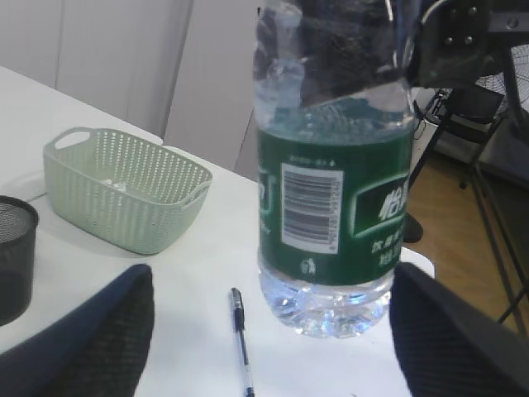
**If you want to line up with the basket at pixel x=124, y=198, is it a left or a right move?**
Left

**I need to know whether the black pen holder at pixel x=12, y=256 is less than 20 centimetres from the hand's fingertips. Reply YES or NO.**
NO

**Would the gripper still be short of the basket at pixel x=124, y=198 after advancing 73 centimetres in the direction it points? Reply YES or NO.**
NO

